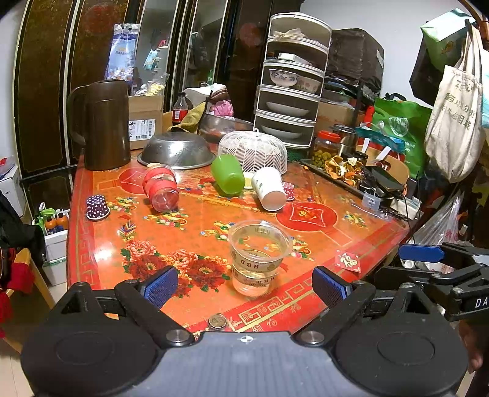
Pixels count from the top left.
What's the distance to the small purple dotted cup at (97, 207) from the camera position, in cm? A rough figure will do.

It's about 36 cm away.

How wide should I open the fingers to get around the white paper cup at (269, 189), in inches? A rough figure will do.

Just about 2 in.

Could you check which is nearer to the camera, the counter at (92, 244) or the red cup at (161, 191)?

Pretty sure it's the counter.

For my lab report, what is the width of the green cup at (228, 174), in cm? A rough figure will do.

I'd estimate 7 cm.

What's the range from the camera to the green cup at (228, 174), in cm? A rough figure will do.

Estimated at 49 cm.

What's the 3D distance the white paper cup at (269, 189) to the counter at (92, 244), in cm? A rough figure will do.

Just about 35 cm.

